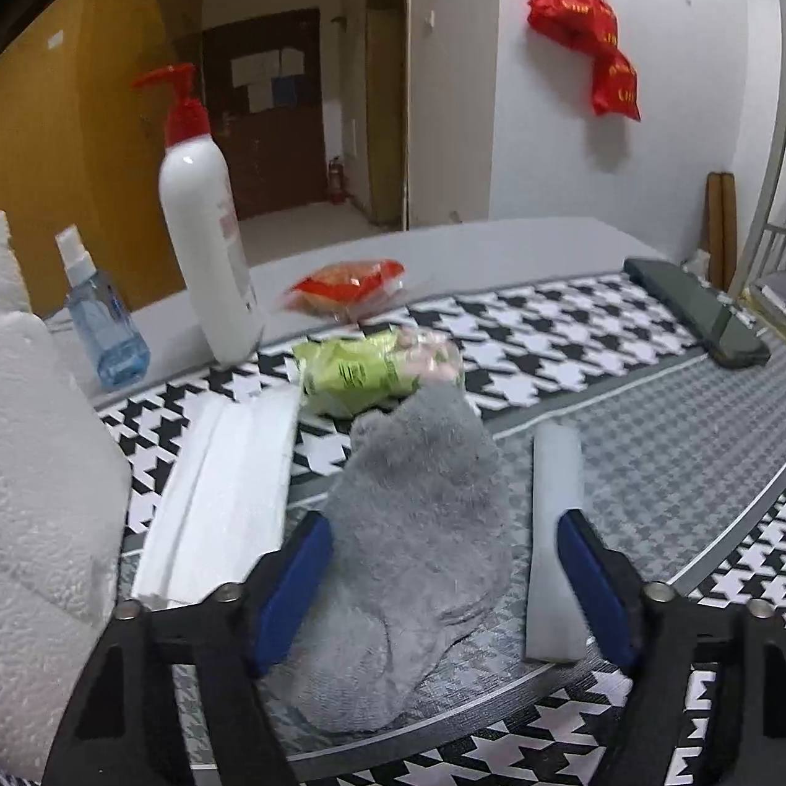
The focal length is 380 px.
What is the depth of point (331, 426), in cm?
18.8
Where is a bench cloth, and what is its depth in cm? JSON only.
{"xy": [687, 429], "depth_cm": 18.8}
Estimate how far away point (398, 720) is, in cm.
9.7
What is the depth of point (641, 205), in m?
1.350
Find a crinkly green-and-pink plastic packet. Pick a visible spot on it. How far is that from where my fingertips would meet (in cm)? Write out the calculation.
Where the fingertips would meet: pixel (441, 513), depth ≈ 13.1 cm
Crinkly green-and-pink plastic packet: pixel (372, 374), depth ≈ 17.2 cm
Ahead = object depth − fingertip depth = 17.2 − 13.1 = 4.1 cm
Right of the fingertips ≈ -3.2 cm
Down from the fingertips ≈ -5.3 cm
Straight-line distance = √(ahead² + right² + down²) = √(4.1² + (-3.2)² + (-5.3)²) = 7.4 cm
